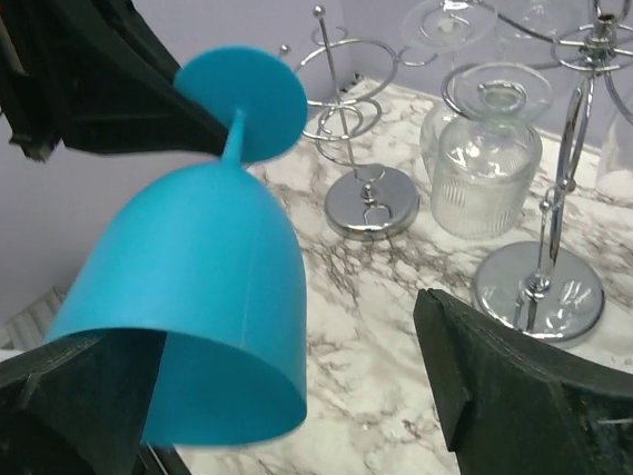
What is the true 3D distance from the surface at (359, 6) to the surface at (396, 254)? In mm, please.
521 mm
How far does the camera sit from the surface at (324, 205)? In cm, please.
71.9 cm
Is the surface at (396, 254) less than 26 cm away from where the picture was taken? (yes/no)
no
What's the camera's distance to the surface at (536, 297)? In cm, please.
51.5 cm
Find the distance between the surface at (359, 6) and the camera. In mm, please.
844 mm
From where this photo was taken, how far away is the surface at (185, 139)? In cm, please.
24.1 cm
